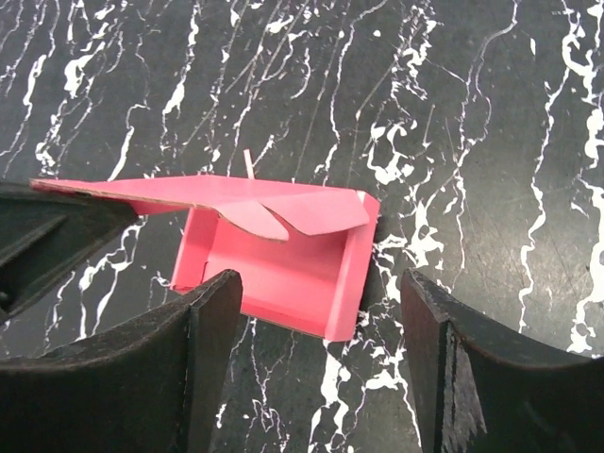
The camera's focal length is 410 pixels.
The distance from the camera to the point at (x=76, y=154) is 37.7 cm.
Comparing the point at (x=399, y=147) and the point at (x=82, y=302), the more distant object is the point at (x=82, y=302).
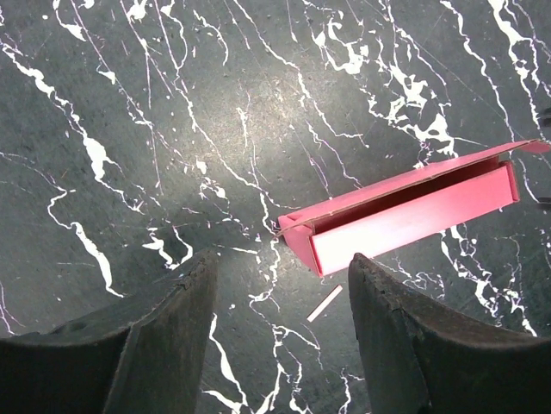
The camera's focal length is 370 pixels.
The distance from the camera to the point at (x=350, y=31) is 27.0 cm.
